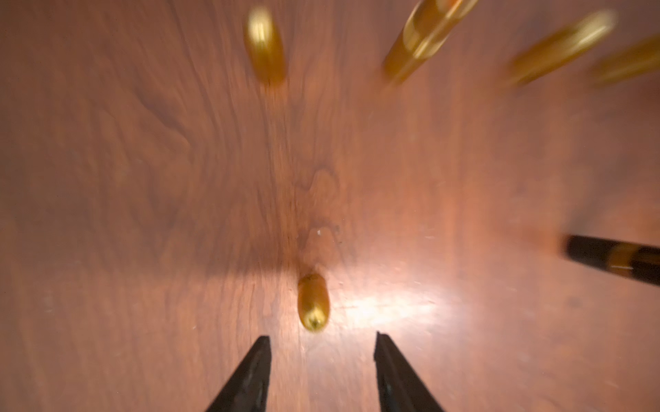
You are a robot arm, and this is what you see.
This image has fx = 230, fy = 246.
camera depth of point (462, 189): 156 millimeters
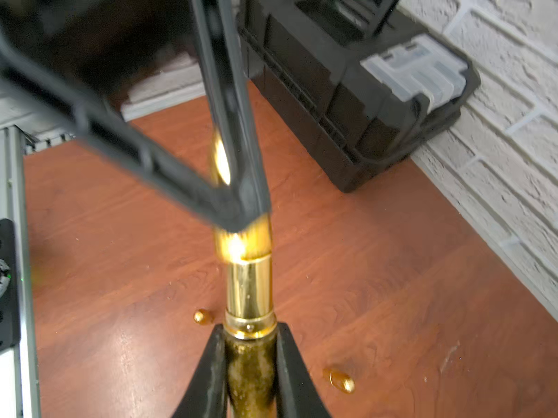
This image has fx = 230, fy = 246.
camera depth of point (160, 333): 326 millimeters
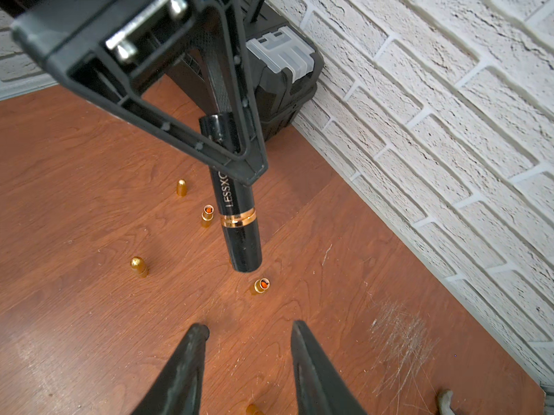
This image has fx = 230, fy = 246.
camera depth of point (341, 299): 468 millimeters
